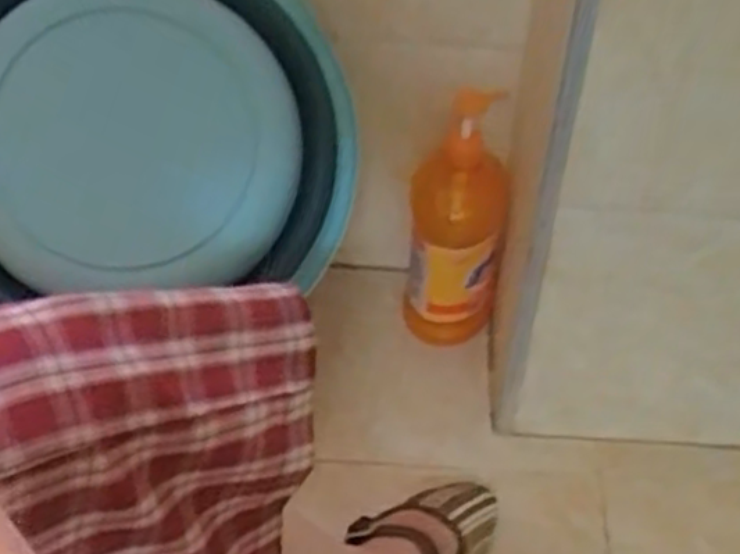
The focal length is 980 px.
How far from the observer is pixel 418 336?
3.286ft

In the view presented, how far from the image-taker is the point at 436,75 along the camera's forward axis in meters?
0.946

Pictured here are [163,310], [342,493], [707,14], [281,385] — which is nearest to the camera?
[163,310]

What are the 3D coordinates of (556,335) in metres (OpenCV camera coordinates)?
(0.166, 0.052, 0.863)

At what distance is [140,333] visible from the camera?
46.6cm

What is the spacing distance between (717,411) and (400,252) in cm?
38.2

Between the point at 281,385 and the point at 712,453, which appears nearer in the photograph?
the point at 281,385

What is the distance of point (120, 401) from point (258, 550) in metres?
0.180

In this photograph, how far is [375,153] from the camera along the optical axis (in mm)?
1031

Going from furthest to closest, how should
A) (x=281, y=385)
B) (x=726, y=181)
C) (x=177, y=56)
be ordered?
(x=177, y=56) > (x=726, y=181) > (x=281, y=385)

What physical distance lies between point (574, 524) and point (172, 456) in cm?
52.2

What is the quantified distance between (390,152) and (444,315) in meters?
0.179

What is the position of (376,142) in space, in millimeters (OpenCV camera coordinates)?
(7, -139, 1021)

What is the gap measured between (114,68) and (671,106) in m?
0.466

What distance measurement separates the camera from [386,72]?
95.7cm

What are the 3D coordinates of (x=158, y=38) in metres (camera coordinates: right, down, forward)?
(-0.176, -0.199, 0.832)

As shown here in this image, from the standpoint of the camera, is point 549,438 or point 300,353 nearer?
point 300,353

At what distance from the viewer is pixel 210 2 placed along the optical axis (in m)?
0.823

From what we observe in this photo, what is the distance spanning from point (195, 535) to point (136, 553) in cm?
3.2

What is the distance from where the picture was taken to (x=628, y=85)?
69.5 cm

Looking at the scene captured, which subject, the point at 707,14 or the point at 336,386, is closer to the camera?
the point at 707,14

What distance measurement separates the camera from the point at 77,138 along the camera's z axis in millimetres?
898

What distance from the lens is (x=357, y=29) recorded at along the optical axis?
3.069 feet
